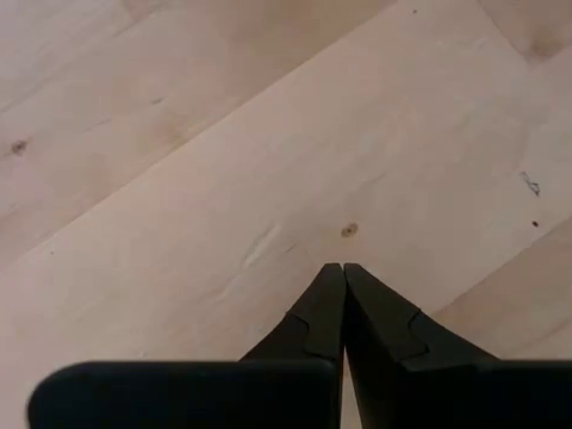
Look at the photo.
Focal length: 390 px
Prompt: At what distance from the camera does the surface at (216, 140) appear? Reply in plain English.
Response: The depth is 13.3cm.

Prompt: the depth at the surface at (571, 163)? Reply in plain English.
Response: 12.3cm or so.

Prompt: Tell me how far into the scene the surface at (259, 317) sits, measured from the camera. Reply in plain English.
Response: Estimated at 12.6cm.

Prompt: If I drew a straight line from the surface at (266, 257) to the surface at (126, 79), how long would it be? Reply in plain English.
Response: About 8.0cm, straight-line.

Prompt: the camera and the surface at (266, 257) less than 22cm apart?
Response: yes

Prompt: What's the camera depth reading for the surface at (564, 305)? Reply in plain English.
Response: I'd say 11.9cm.

